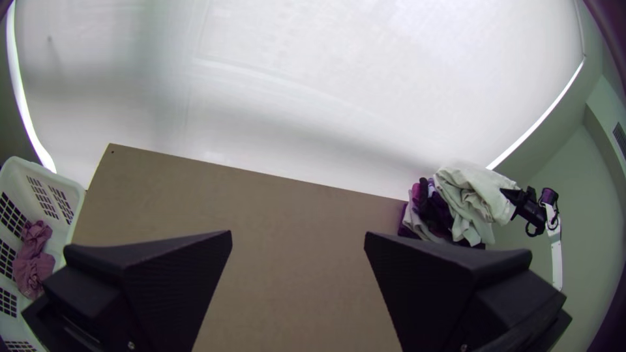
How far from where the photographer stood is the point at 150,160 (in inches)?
17.59

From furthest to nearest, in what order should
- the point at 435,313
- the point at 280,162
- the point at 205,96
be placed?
1. the point at 280,162
2. the point at 205,96
3. the point at 435,313

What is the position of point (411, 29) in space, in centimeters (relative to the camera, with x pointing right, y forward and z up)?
(24.0, 34.9, 31.9)

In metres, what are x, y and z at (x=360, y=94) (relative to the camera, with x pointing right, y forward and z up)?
(0.150, 0.494, 0.205)

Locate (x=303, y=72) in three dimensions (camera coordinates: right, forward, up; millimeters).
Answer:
(13, 434, 226)

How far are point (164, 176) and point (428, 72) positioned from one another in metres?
0.68

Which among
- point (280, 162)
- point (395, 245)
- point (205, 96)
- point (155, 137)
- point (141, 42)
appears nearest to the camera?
point (395, 245)

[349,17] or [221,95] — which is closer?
[349,17]

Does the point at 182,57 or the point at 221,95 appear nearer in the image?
the point at 182,57

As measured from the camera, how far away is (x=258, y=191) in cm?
53.4

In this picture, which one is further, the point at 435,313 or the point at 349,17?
the point at 349,17

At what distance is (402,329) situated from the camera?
0.216 feet

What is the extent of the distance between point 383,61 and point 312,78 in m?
0.17

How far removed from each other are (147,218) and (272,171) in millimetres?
391

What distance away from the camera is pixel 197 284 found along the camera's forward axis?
2.86 inches

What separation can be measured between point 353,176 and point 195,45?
0.61m

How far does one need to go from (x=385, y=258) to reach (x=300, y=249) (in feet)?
1.40

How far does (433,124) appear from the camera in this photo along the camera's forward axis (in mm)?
597

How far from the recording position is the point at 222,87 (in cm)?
43.5

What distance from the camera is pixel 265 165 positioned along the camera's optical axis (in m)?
0.65

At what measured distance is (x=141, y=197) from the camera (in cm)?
39.2

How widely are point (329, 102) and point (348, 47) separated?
147 millimetres

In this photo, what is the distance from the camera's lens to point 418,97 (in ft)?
1.67
